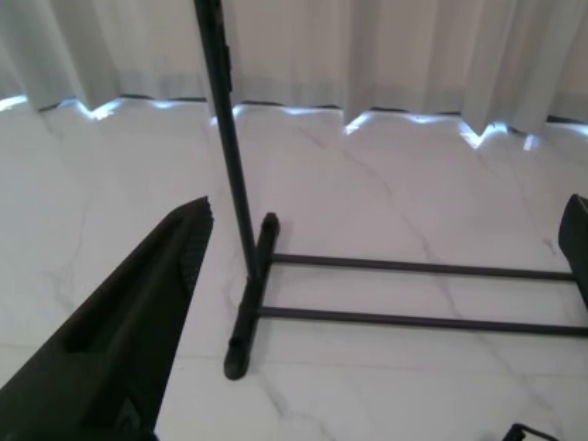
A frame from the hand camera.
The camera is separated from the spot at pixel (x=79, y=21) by 137.0 cm.
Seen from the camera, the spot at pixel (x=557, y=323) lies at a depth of 86.1 cm.
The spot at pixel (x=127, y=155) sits 133.0 cm from the camera.
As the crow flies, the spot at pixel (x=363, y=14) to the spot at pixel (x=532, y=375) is 99.2 cm.
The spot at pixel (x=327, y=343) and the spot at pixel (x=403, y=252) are 29.3 cm apart.
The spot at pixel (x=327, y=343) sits 86.2 cm from the camera.
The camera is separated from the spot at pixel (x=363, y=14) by 123.3 cm.
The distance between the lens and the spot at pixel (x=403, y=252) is 102.2 cm.
